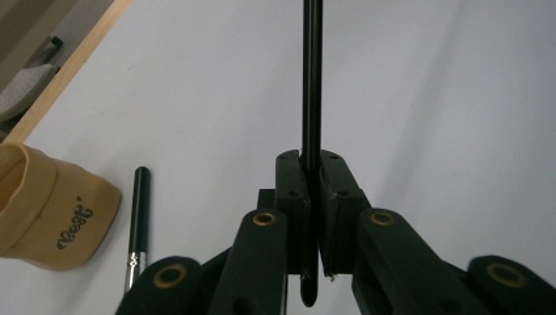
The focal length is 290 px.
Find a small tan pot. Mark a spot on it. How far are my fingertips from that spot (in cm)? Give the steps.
Where the fingertips would meet: pixel (302, 176), depth ~ 11.4 cm
Small tan pot: pixel (58, 200), depth ~ 20.0 cm
Forward = object depth - fingertip depth = 20.0 - 11.4 = 8.6 cm
Right of the fingertips ~ -16.5 cm
Down from the fingertips ~ 2.3 cm
Distance = sqrt(forward**2 + right**2 + down**2) = sqrt(8.6**2 + (-16.5)**2 + 2.3**2) = 18.7 cm
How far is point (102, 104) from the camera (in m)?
0.316
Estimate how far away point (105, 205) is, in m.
0.231
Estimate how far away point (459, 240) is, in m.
0.152
